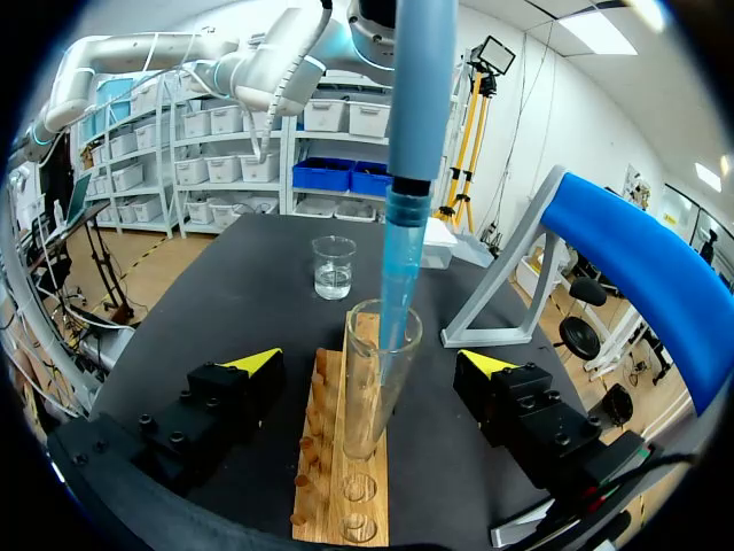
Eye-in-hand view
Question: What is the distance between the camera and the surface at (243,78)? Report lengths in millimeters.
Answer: 191 mm or so.

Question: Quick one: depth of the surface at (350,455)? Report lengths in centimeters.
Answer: It's 11.9 cm away.

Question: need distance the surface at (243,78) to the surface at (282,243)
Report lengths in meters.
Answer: ~0.361 m

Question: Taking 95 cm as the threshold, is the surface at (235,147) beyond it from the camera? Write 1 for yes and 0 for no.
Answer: 1

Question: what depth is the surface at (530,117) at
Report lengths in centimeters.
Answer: It's roughly 174.1 cm from the lens.

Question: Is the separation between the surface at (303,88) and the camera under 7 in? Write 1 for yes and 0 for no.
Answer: 0

